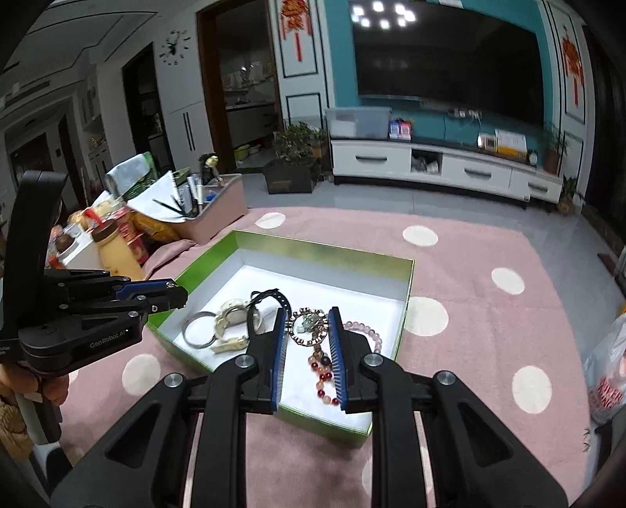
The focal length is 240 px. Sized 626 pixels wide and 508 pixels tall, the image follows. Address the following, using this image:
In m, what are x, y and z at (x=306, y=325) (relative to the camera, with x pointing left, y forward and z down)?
(0.003, 0.287, 0.088)

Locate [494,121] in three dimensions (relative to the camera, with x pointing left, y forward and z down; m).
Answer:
(-1.507, 1.294, -1.073)

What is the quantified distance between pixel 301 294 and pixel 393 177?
1.601 m

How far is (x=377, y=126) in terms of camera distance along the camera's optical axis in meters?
1.507

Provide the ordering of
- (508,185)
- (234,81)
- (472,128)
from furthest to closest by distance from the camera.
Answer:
(234,81), (472,128), (508,185)

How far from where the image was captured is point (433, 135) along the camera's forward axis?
161.8 centimetres

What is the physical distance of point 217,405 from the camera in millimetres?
54

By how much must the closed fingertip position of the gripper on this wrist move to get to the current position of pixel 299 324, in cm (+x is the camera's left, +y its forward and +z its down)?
(1.4, 16.8, 5.3)

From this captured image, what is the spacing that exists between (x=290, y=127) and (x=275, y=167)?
40.8cm

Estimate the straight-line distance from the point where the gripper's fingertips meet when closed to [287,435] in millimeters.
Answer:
150

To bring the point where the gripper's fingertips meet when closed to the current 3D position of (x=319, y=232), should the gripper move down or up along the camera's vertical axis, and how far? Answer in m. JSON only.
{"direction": "up", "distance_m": 0.078}

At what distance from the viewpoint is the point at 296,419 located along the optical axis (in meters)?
0.158

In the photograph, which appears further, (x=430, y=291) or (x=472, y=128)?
(x=472, y=128)

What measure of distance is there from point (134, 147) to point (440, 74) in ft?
13.066

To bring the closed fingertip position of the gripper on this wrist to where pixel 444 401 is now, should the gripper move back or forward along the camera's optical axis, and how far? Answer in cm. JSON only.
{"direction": "back", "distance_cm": 7.5}

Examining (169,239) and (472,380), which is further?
(169,239)

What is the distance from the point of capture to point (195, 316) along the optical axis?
31.2 centimetres

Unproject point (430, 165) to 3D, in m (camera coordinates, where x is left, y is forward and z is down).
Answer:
(-0.911, 1.568, -0.665)

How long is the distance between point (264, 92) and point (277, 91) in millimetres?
1998

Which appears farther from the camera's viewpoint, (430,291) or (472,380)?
(430,291)

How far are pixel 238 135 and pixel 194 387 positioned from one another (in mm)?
3325

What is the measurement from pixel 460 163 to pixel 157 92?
3383 millimetres

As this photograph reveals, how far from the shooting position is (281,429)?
18.8 cm

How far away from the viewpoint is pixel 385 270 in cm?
28.9

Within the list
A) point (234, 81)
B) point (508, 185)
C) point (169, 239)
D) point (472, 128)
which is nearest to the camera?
point (169, 239)

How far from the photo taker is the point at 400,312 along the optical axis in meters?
0.290

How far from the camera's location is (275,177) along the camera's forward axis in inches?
70.02
